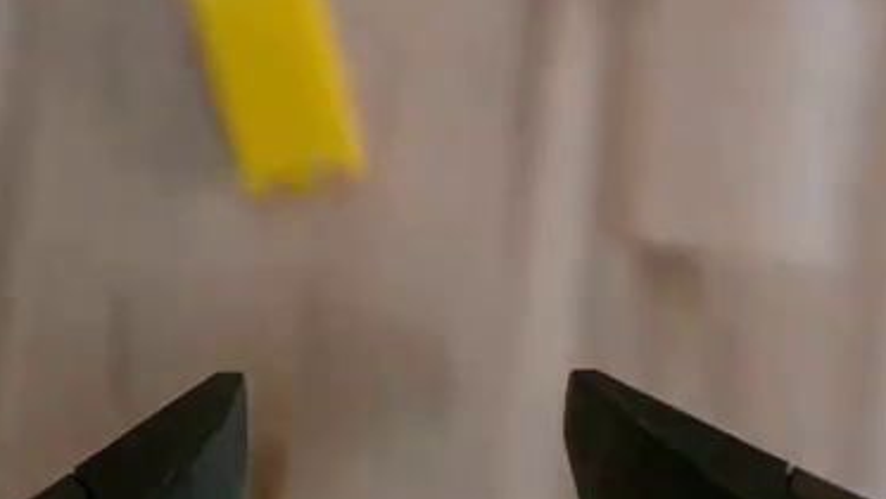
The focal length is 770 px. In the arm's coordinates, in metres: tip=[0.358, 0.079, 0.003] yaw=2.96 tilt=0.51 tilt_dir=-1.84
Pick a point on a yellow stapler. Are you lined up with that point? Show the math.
Yellow stapler: at (262, 53)
Spot straight below the gripper: (409, 397)
Offset right in the picture ≈ -0.023 m
Offset up in the picture ≈ 0.048 m
Picture right, in the arm's axes = (cos(yaw), sin(yaw)) = (cos(2.96), sin(2.96)) = (-0.984, 0.181)
Picture up, in the arm's axes = (-sin(yaw), cos(yaw)) = (-0.181, -0.984)
Move = offset right × picture right + offset up × picture up = -0.023 × (-0.984, 0.181) + 0.048 × (-0.181, -0.984) = (0.014, -0.051) m
Target = tip + move = (0.358, 0.079) + (0.014, -0.051) = (0.372, 0.028) m
Distance to move = √(0.014² + (-0.051)²) = 0.053 m
Lined up (within 0.02 m)? 0.053 ≥ 0.02, so no
